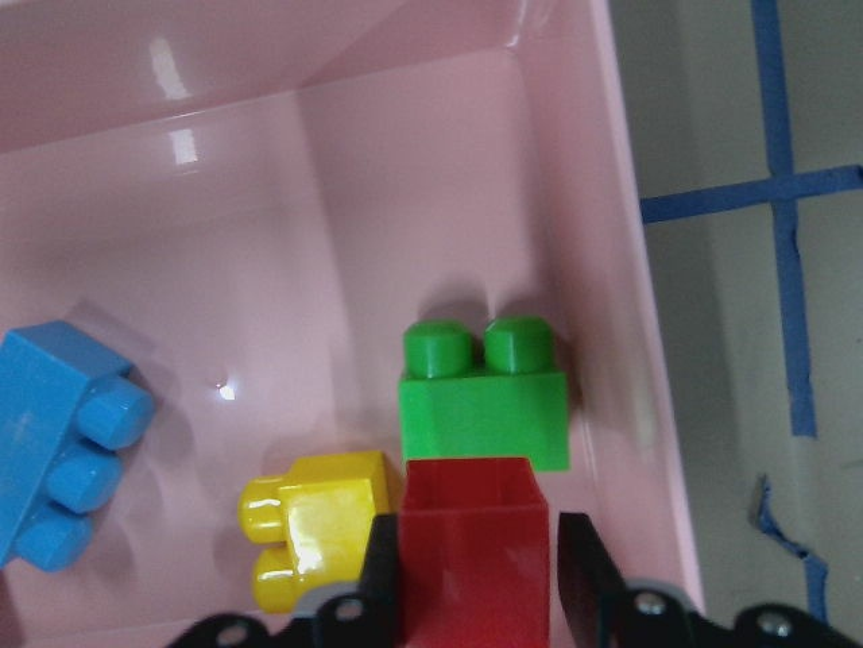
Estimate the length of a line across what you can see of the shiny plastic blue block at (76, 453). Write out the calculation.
Actual size ≈ 9.8 cm
Endpoints: (76, 330), (76, 559)
Size in the image = 559 - 330 = 229 px
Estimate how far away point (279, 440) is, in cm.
27.5
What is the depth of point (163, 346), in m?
0.273
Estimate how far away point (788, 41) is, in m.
0.246
